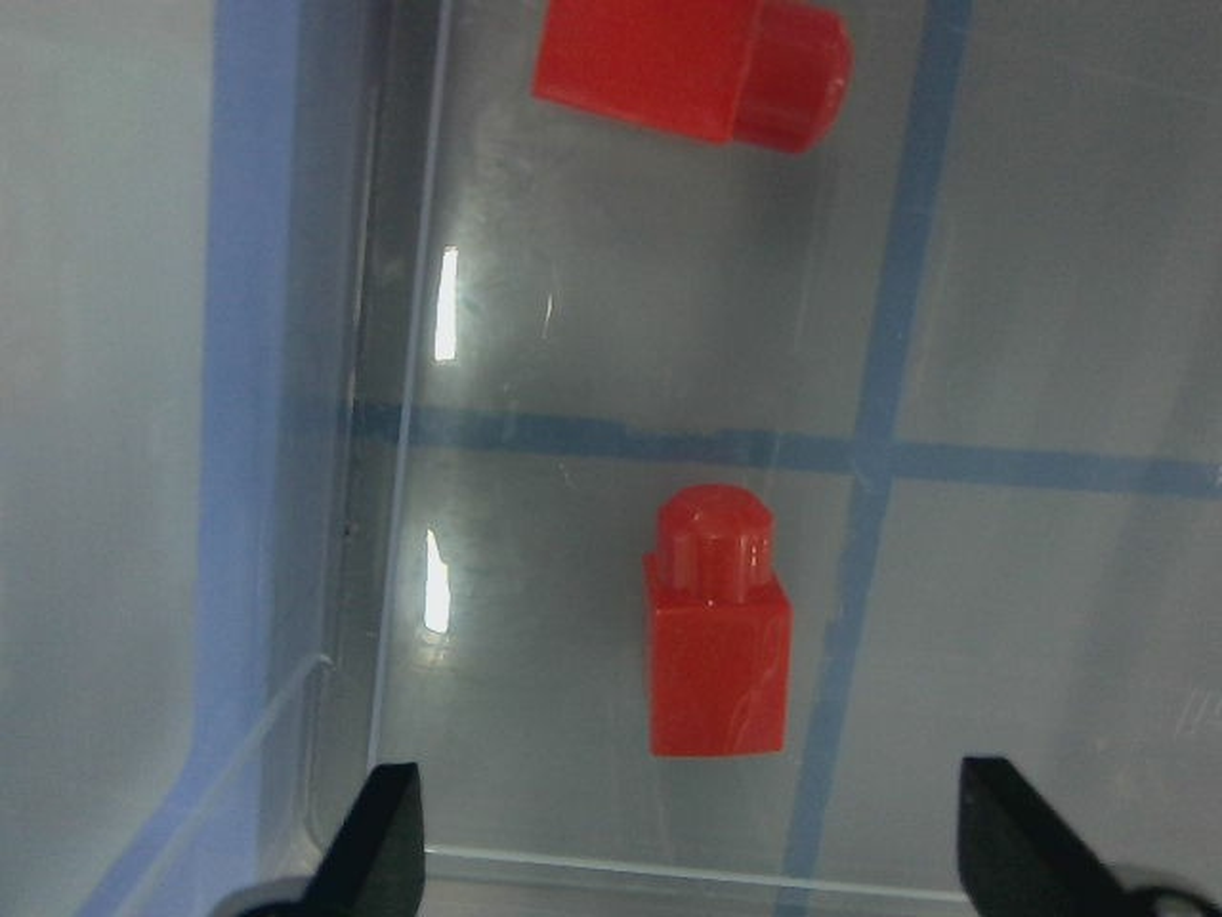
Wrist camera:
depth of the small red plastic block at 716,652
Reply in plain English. Seen from the camera, the small red plastic block at 716,652 lies at a depth of 19.4 cm.
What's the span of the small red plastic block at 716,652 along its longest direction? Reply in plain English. End to end, the small red plastic block at 716,652 spans about 6.1 cm.
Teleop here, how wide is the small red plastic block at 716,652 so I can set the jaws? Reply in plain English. In reality, the small red plastic block at 716,652 is 3.1 cm wide.
